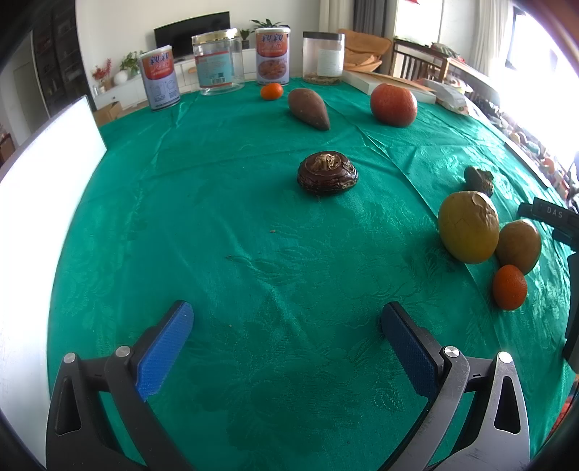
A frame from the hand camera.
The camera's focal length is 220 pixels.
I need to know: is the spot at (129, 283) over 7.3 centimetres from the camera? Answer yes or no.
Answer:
Yes.
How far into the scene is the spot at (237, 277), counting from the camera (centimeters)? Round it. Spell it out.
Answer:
Twelve centimetres.
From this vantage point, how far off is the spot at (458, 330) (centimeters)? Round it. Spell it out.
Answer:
Ten centimetres.
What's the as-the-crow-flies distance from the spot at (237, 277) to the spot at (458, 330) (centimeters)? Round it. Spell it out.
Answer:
Fourteen centimetres.
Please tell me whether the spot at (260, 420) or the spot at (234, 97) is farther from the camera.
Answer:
The spot at (234, 97).
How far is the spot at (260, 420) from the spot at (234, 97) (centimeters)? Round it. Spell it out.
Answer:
Forty centimetres.
